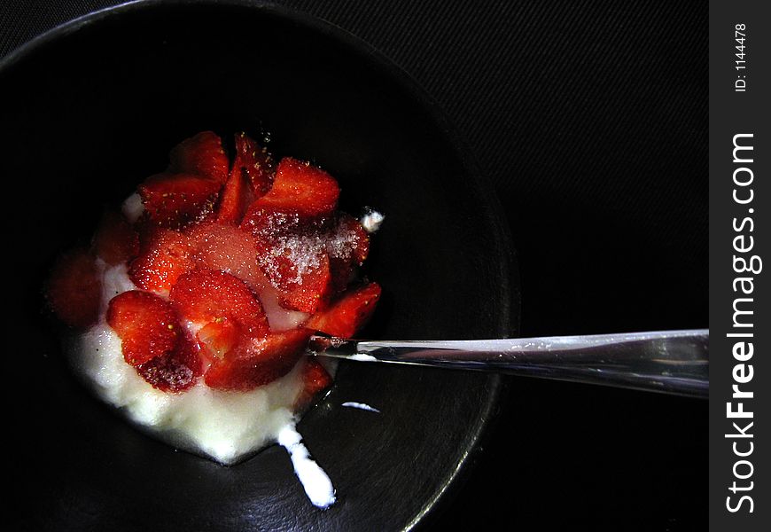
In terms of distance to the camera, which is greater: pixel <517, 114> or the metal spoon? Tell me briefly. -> Pixel <517, 114> is farther.
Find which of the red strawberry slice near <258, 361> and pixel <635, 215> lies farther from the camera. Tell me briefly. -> I'd go with pixel <635, 215>.
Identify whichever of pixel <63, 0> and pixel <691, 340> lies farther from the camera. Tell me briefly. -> I think pixel <63, 0>.
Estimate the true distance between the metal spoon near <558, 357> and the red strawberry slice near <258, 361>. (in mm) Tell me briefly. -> Around 93 millimeters, point to point.
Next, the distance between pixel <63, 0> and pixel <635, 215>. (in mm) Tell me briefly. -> Roughly 211 millimeters in a straight line.
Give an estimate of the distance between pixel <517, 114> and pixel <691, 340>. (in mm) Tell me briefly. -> Approximately 130 millimeters.
